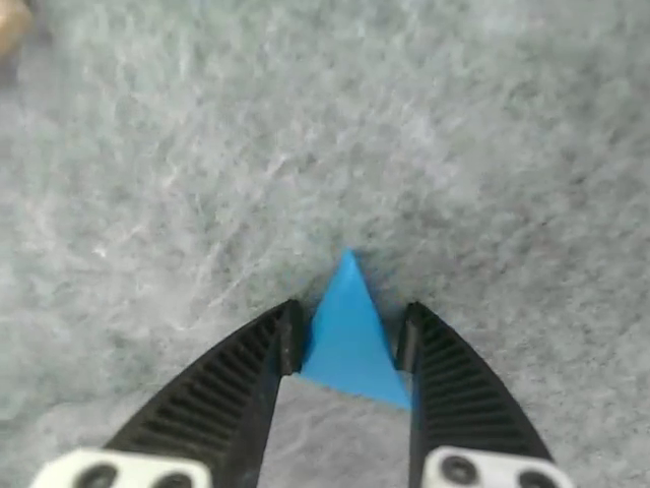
Depth of the spot at (576, 444) from the viewer, in inches? Leave out the unit.
Answer:
5.9
Depth of the light blue triangle located at (350, 345) from the viewer, in inches? Leave out the unit.
Answer:
4.6
Depth of the spot at (365, 358) from the viewer, in inches? Leave out the unit.
Answer:
4.7
